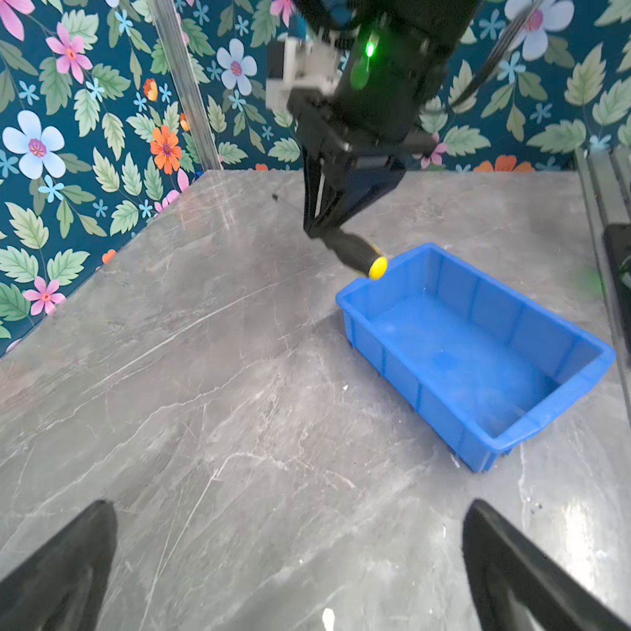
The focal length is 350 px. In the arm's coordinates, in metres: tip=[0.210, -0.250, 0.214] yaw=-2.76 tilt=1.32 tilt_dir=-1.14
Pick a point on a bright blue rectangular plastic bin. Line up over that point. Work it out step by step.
Bright blue rectangular plastic bin: pixel (485, 360)
Where the gripper would land: below the image
Gap right in the image ≈ 0.156 m
Gap up in the image ≈ 0.199 m
Image right, in the arm's axes = (cos(yaw), sin(yaw)) = (cos(-2.76), sin(-2.76)) = (-0.928, -0.372)
Image up, in the arm's axes = (-sin(yaw), cos(yaw)) = (0.372, -0.928)
Move = gap right × image right + gap up × image up = 0.156 × (-0.928, -0.372) + 0.199 × (0.372, -0.928) = (-0.071, -0.243) m
Target = tip + move = (0.210, -0.250) + (-0.071, -0.243) = (0.139, -0.493) m
Length of the move = √((-0.071)² + (-0.243)²) = 0.253 m
Lined up before moving (within 0.02 m)? 0.253 ≥ 0.02, so no
